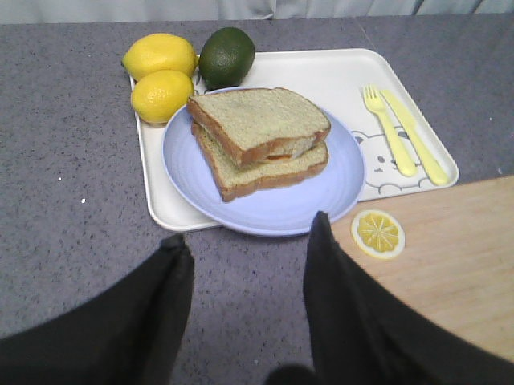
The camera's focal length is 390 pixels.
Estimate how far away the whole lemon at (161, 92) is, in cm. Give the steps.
Real span ≈ 7.0 cm
Opposite edges: (139, 114), (182, 72)
Span in the image = √((182 − 139)² + (114 − 72)²) = 60 px
Depth = focal length × real span ÷ span in the image = 390 × 7.0 ÷ 60 = 45.5 cm
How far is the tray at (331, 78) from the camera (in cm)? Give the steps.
Real span ≈ 27.9 cm
Opposite edges: (291, 51), (433, 188)
Span in the image = √((433 − 291)² + (188 − 51)²) = 197 px
Depth = focal length × real span ÷ span in the image = 390 × 27.9 ÷ 197 = 55.2 cm
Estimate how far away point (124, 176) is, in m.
0.430
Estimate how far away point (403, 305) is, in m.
0.082
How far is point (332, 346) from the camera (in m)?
0.096
